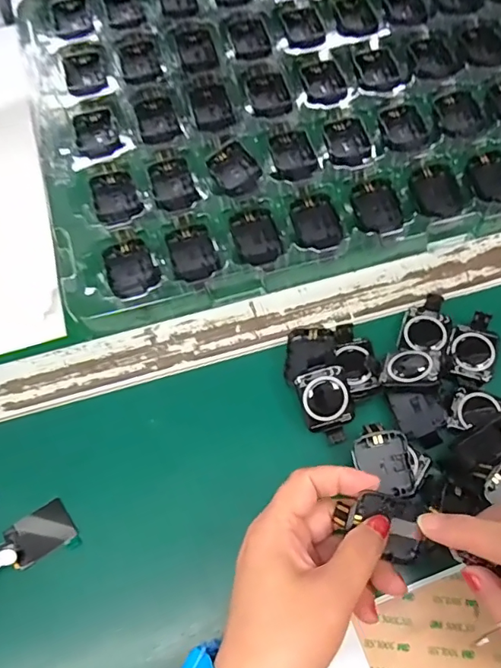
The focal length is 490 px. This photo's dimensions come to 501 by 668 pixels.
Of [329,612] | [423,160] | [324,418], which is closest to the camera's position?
[329,612]

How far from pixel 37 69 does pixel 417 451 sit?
1.435ft

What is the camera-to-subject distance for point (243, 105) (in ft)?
1.465

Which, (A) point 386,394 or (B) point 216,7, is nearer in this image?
(A) point 386,394

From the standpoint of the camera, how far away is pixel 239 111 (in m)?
0.444

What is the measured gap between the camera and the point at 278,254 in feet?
1.217

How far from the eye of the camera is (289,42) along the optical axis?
0.480 meters

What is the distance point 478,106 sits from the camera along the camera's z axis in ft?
1.385

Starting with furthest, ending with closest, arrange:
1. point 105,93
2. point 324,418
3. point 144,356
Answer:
point 105,93 > point 144,356 > point 324,418

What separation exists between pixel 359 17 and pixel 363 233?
224 millimetres

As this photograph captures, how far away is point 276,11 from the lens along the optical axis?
0.501m

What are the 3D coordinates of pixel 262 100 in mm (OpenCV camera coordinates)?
(16, -177, 448)

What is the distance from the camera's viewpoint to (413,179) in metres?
0.392

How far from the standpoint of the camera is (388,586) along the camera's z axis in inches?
8.56

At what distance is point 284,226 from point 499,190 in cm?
16.4

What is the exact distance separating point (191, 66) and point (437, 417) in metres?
0.359

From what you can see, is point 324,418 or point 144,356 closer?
point 324,418

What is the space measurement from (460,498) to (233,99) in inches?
14.17

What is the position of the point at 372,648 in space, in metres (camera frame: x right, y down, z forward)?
(0.070, 0.180, 0.239)

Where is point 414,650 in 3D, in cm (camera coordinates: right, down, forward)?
(9.4, 18.1, 23.6)

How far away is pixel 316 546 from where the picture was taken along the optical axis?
0.790ft

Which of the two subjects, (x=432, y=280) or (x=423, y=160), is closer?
(x=432, y=280)

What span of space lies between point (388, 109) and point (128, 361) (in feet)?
0.942
